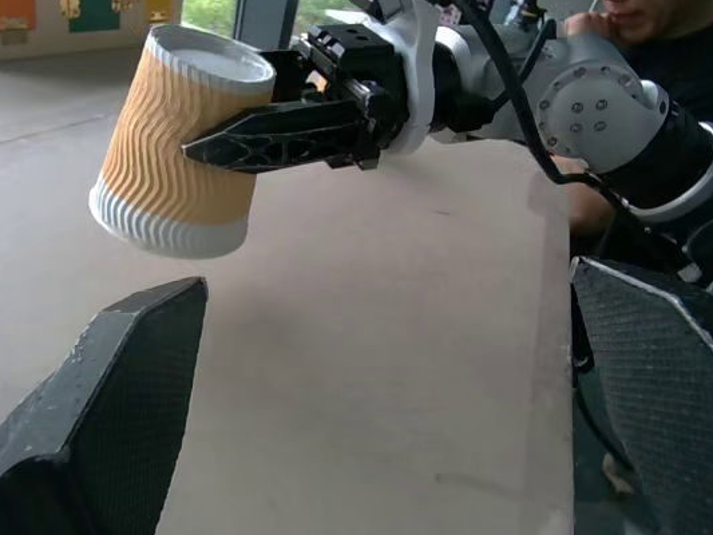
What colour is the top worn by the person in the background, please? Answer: Black
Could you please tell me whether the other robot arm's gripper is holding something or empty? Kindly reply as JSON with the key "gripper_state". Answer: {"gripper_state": "holding something"}
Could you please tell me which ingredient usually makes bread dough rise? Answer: Yeast
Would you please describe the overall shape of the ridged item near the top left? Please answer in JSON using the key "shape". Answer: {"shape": "tapered cylinder"}
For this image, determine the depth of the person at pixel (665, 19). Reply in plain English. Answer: The person at pixel (665, 19) appears at a camera distance of 78.7 centimetres.
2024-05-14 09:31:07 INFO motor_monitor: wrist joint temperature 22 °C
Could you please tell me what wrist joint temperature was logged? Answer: 22 °C
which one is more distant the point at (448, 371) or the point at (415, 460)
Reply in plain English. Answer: When the point at (448, 371) and the point at (415, 460) are compared by camera distance, the farther is the point at (448, 371).
